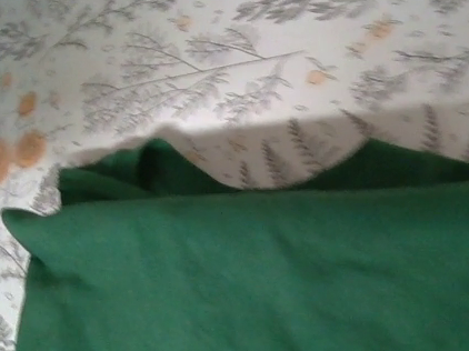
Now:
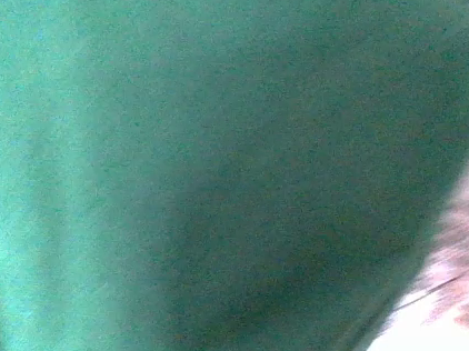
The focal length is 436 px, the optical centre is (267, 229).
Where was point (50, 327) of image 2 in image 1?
out of view
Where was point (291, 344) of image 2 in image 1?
out of view
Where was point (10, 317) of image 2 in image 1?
out of view
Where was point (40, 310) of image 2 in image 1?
out of view
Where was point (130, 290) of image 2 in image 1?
out of view
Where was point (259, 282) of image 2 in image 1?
out of view
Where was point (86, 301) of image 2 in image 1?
out of view
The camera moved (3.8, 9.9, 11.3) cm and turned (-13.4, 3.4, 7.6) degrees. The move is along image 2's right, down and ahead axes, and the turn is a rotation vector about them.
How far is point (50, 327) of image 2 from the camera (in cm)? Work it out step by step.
Match in image 1: out of view, so can't triangulate
Estimated depth ≈ 11.8 cm
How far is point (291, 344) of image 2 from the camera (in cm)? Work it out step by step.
Match in image 1: out of view, so can't triangulate
Estimated depth ≈ 10.5 cm
